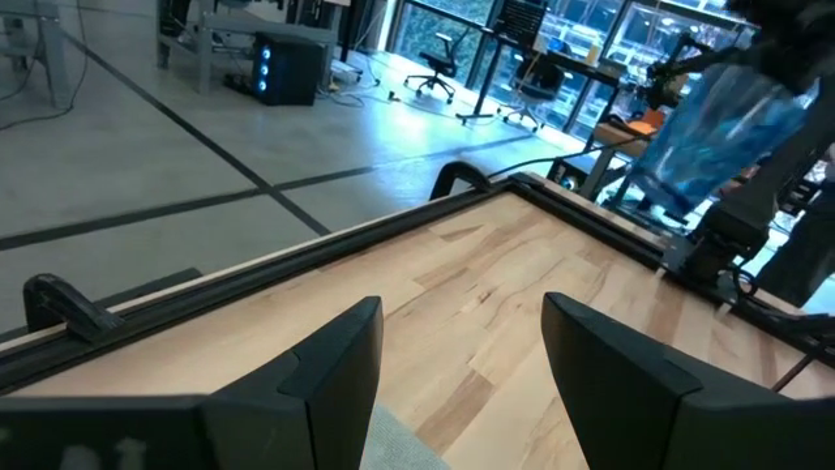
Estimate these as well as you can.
For alignment with the faceted blue translucent plastic cup, the direction of travel is right.
Only counting the approach direction, the faceted blue translucent plastic cup is forward of the fingertip plane by 26.8 centimeters.
